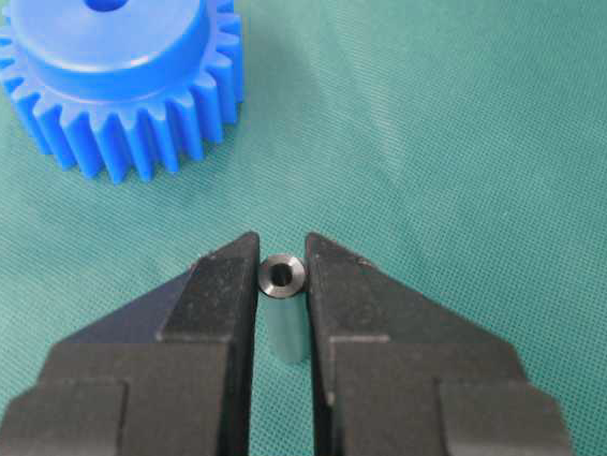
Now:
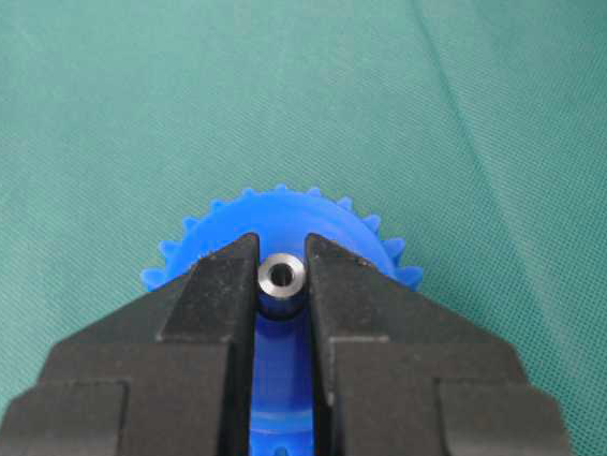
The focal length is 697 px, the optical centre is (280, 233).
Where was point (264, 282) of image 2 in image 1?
moved
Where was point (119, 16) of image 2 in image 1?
out of view
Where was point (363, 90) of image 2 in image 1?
out of view
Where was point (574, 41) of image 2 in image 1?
out of view
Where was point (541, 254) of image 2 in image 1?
[348, 13]
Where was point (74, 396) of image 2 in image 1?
on the gripper
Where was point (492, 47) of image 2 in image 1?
out of view
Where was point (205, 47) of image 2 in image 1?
out of view
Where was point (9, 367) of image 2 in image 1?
out of view
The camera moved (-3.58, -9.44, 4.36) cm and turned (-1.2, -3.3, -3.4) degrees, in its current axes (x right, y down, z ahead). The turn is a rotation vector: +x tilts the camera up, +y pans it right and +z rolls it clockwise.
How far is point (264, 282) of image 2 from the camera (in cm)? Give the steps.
In image 1: it moved, so can't triangulate
Estimated depth ≈ 13.9 cm
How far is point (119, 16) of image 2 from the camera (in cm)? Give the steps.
In image 1: out of view, so can't triangulate
Estimated depth ≈ 27.0 cm
